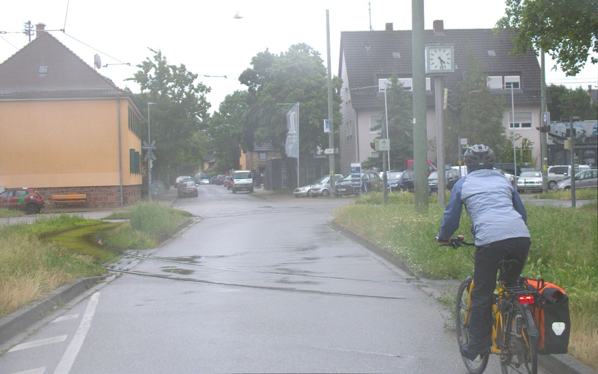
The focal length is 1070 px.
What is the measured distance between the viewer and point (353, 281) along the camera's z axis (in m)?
14.7

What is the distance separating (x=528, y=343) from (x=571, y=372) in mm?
1548

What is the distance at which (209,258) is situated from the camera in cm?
1971

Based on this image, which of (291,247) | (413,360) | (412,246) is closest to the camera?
(413,360)

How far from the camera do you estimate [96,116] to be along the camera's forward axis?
64.7 meters

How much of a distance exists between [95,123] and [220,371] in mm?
57908

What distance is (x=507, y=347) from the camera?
6.98 metres

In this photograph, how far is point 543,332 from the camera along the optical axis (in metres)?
6.47

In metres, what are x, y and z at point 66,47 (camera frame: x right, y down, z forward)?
(-14.47, -8.46, 67.06)

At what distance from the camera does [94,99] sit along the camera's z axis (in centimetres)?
6465

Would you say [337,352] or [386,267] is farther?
[386,267]

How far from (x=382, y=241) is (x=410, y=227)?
93 centimetres

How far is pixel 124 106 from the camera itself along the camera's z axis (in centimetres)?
6486

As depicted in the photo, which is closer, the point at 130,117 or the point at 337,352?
the point at 337,352

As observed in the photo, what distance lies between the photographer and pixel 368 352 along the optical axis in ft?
29.6

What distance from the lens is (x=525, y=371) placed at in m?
6.67

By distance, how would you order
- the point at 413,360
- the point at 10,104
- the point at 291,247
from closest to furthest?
the point at 413,360 < the point at 291,247 < the point at 10,104

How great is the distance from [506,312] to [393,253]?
1130cm

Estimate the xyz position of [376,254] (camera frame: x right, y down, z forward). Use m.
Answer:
(1.46, 1.30, 19.65)

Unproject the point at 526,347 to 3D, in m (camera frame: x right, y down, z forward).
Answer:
(1.43, 1.02, 6.64)

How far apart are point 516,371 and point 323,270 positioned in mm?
9970

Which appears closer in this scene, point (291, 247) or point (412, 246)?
point (412, 246)

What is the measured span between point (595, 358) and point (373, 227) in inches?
627
